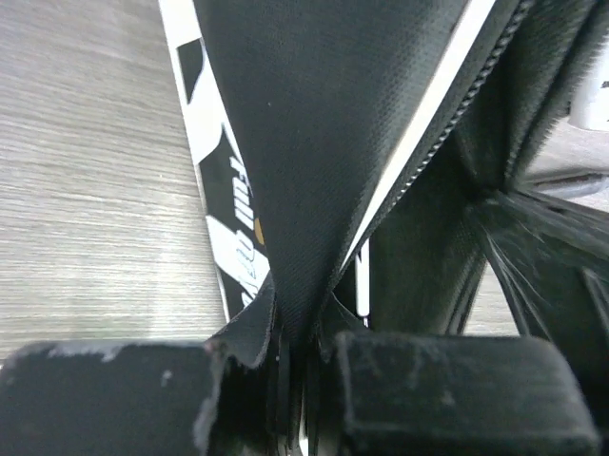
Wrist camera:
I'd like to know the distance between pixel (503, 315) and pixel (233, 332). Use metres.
0.451 metres.

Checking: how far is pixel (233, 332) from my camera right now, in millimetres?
82 millimetres.

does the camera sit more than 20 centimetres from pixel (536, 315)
No.

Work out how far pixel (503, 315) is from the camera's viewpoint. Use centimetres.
44.6 centimetres.

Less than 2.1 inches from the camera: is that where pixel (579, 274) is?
No.

